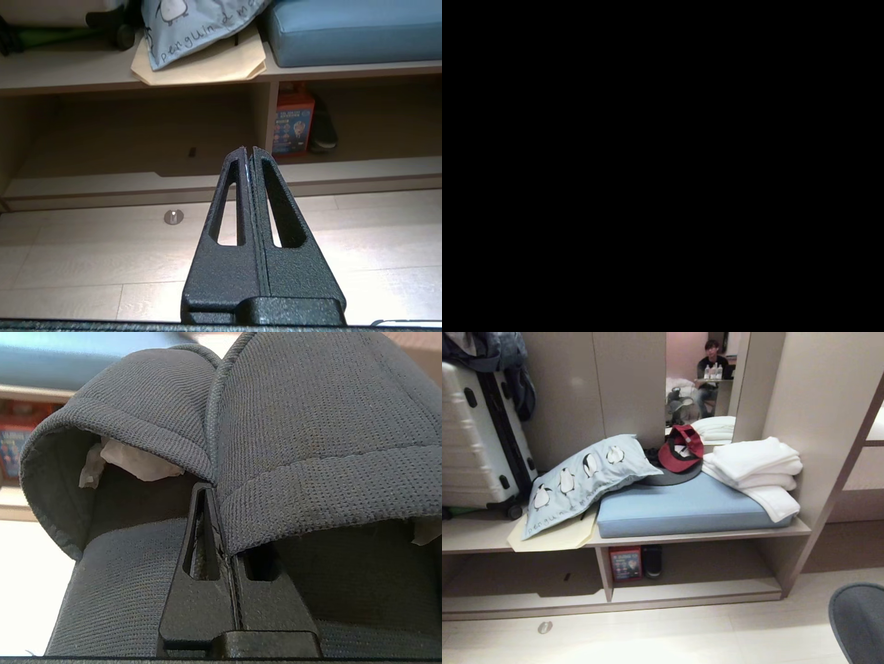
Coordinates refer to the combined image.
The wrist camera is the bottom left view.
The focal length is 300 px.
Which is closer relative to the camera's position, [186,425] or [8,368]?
[186,425]

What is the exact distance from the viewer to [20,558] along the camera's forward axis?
30.49 inches

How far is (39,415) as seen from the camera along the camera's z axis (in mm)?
821

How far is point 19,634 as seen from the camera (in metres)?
0.65

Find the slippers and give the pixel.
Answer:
(314, 437)

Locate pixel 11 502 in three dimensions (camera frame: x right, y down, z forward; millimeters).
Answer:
(-613, 13, 810)

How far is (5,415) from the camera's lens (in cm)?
79.2

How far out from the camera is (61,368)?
59.7 cm

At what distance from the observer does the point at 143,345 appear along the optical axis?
2.106 feet

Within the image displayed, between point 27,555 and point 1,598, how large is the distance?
0.13m

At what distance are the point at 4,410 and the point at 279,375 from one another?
957mm

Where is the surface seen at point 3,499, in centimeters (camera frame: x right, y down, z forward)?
(-64.0, 0.6, 81.3)

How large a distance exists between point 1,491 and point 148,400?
930mm

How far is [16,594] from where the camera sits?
0.71 m

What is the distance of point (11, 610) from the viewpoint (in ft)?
2.22

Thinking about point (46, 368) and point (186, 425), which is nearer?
point (186, 425)

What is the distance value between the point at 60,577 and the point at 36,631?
145 mm
